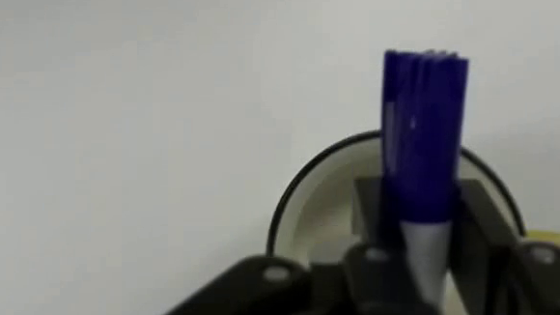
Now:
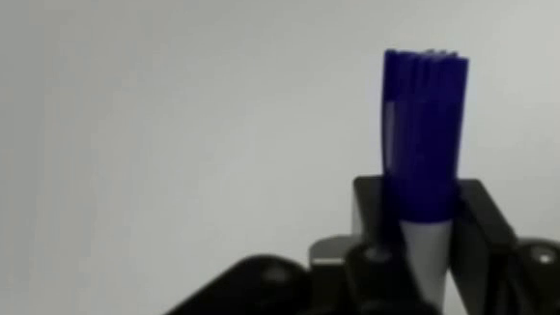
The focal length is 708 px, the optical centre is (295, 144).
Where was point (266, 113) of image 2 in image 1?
out of view
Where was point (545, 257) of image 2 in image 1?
on the gripper
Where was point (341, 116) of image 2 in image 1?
out of view
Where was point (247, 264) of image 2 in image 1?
on the gripper
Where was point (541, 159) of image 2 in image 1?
out of view
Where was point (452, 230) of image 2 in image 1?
on the gripper
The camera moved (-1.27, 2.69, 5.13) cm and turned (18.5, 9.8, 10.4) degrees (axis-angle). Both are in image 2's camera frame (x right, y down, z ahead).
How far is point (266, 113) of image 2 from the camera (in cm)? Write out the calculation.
Same point in image 1: out of view, so can't triangulate
Depth by eye ≈ 31.5 cm
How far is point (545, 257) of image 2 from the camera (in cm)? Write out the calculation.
Same point in image 1: it moves with the camera, so can't triangulate
Depth by eye ≈ 12.7 cm
